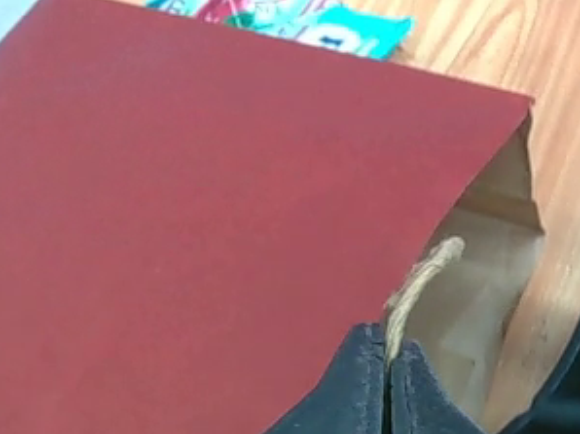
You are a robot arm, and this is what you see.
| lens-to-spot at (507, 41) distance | 48 cm |
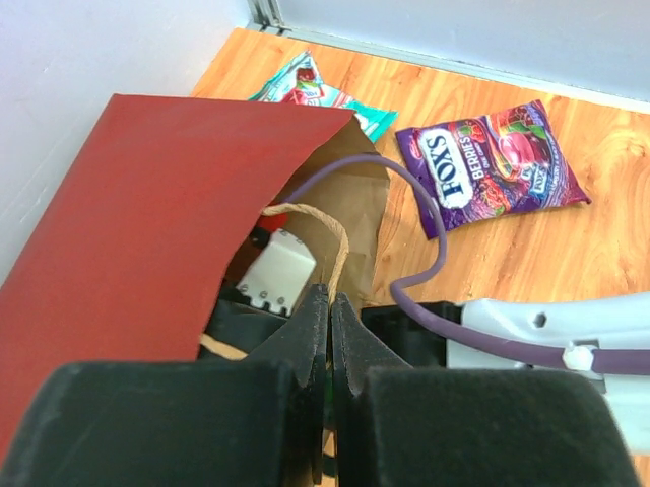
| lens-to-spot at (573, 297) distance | 37 cm |
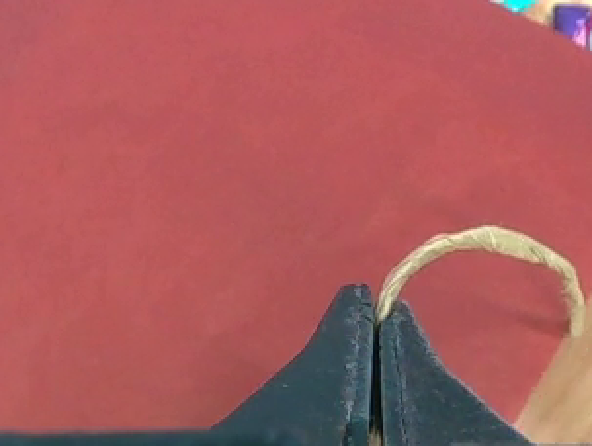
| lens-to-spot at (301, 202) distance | 25 cm |
